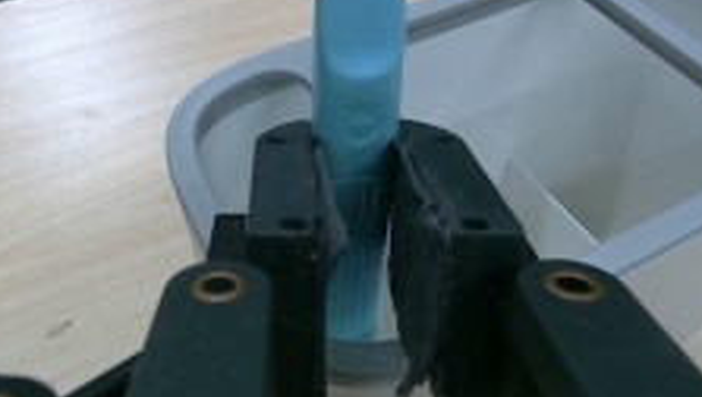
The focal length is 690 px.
Of the spot at pixel (571, 124) and the spot at pixel (118, 96), the one nearer the lens is the spot at pixel (571, 124).
Comparing the spot at pixel (580, 171) and the spot at pixel (369, 313), the smaller distance from the camera belongs to the spot at pixel (369, 313).
The camera sees the spot at pixel (609, 307) at a depth of 2.7 inches.
The estimated depth of the spot at pixel (77, 345) from the camera is 8.8 inches.
The direct distance between the spot at pixel (612, 304) and the spot at pixel (77, 345) works out to 7.7 inches.
The camera is separated from the spot at pixel (612, 304) by 2.7 inches.
The spot at pixel (118, 96) lies at a distance from the spot at pixel (580, 171) of about 7.8 inches.
